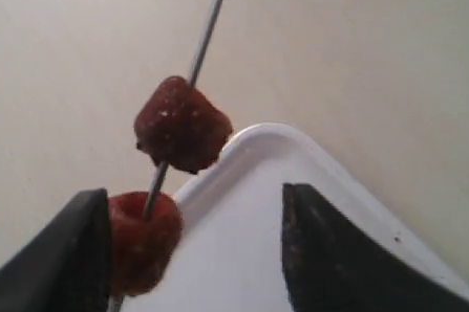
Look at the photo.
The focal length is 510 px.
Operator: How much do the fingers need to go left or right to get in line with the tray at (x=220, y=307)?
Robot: Looks like 17mm to the right.
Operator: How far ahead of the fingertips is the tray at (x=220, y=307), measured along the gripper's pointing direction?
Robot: Approximately 119mm.
